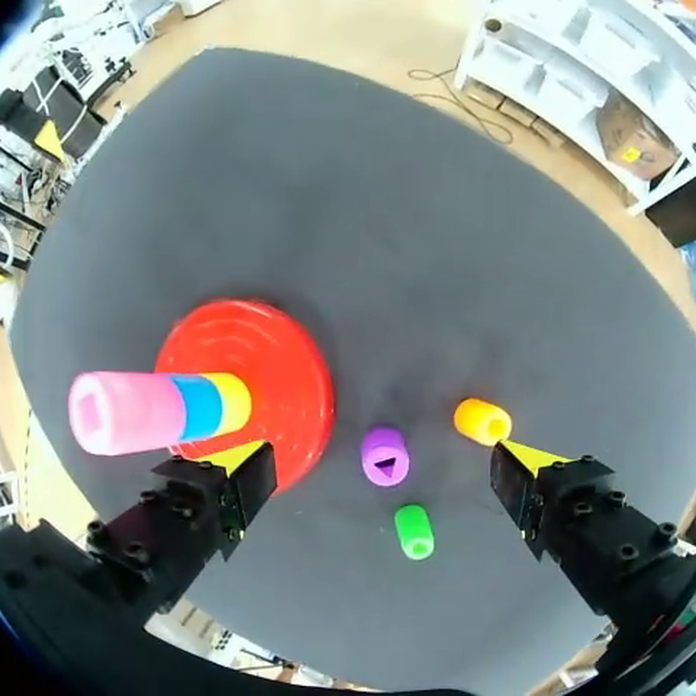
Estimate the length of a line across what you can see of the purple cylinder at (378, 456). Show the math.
Real size ≈ 3.1 cm
Edges: (361, 456), (408, 456)
Size in the image = 408 − 361 = 47 px
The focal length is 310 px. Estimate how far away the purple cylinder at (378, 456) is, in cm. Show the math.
Distance from the camera = focal length × real size / size in the image = 310 × 3.1 / 47 = 20.4 cm
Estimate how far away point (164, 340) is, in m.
0.23
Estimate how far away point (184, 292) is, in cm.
24.2
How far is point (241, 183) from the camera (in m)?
0.26
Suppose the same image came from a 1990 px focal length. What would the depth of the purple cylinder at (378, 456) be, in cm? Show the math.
Distance from the camera = focal length × real size / size in the image = 1990 × 3.1 / 47 = 131.3 cm
